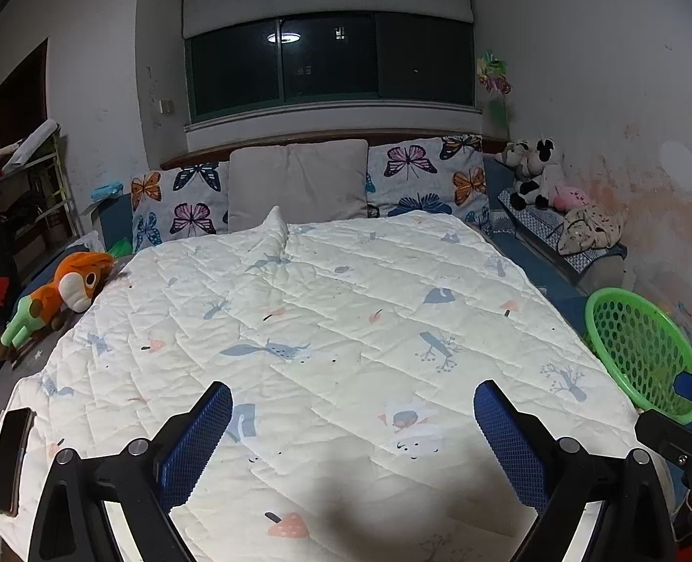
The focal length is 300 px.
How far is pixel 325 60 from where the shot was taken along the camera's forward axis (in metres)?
1.66

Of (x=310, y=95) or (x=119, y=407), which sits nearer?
(x=119, y=407)

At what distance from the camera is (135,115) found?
1.12m

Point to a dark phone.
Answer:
(10, 461)

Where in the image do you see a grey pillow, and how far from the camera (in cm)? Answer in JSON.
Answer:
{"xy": [298, 182], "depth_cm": 115.0}

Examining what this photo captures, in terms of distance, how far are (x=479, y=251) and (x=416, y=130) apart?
5.169ft

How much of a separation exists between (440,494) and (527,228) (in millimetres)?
1284

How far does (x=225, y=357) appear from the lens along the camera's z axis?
31.3cm

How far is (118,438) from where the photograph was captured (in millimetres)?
210

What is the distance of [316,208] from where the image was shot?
1164 millimetres

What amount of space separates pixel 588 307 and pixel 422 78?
80.67 inches

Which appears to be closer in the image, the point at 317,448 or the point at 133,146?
the point at 317,448

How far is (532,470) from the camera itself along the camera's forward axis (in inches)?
2.27

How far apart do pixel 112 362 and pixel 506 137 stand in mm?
2039

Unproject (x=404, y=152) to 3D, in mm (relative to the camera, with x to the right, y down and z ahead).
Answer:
(239, -535, 1152)

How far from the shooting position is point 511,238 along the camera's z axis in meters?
1.27

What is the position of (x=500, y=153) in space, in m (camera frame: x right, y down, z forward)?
(0.792, -0.675, 1.315)

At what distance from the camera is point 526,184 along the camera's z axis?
119.2 centimetres

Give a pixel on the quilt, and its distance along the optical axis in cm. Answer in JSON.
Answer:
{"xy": [327, 319], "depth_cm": 36.1}

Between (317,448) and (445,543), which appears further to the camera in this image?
(317,448)

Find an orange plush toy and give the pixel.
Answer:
(68, 289)
